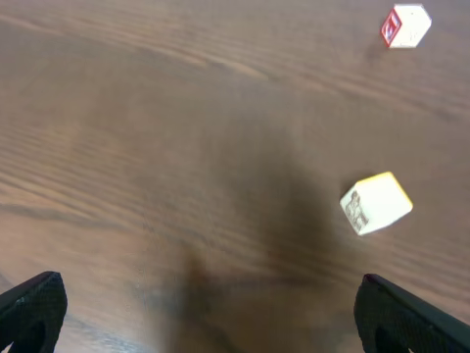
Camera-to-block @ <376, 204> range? 21.4cm
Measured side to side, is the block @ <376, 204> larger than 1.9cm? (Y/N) Y
